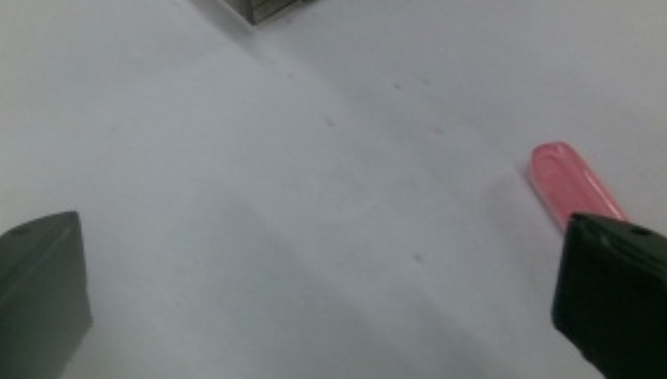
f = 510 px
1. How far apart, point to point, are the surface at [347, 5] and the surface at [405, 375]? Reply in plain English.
From the surface at [347, 5] to the surface at [405, 375] it is 137 millimeters.
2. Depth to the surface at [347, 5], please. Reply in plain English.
Looking through the camera, the surface at [347, 5] is about 198 millimeters away.
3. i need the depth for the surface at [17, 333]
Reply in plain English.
Measured from the camera, the surface at [17, 333] is 64 millimeters away.
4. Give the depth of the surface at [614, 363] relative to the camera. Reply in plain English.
The distance between the lens and the surface at [614, 363] is 85 millimeters.
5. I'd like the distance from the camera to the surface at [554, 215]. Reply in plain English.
The surface at [554, 215] appears at a camera distance of 151 millimeters.
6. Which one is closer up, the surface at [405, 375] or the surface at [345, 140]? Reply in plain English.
In the depth comparison of the surface at [405, 375] and the surface at [345, 140], the closer one is the surface at [405, 375].
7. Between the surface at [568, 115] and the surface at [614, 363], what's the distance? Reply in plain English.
The 3D distance between the surface at [568, 115] and the surface at [614, 363] comes to 103 millimeters.
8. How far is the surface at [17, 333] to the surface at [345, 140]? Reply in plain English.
The surface at [17, 333] and the surface at [345, 140] are 118 millimeters apart.
